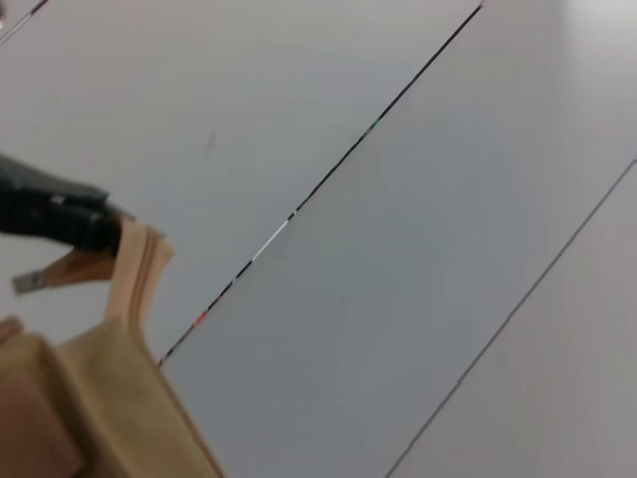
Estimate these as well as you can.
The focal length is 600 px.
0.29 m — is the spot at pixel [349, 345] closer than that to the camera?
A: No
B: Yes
A
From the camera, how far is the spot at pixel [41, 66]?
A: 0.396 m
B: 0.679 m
B
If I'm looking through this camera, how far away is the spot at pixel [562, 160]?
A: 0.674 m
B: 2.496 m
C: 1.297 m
A
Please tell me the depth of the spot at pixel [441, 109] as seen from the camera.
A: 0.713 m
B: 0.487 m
A
